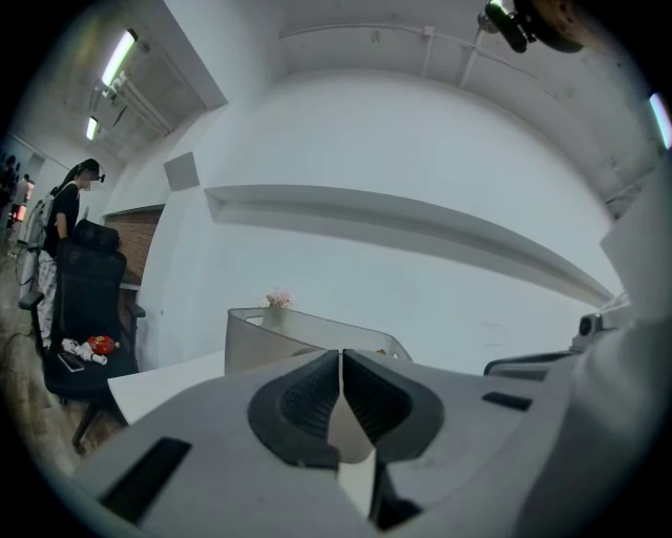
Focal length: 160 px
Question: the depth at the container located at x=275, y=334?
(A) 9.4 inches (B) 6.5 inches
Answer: (A)

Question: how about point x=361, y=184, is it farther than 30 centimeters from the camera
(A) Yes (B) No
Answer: (A)

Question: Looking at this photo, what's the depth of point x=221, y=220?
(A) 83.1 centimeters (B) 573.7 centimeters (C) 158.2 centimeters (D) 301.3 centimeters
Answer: (A)

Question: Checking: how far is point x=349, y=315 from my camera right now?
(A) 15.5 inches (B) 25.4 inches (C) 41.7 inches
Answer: (B)

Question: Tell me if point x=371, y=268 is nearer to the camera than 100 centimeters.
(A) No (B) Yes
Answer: (B)

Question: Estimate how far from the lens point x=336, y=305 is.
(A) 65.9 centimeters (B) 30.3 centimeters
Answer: (A)

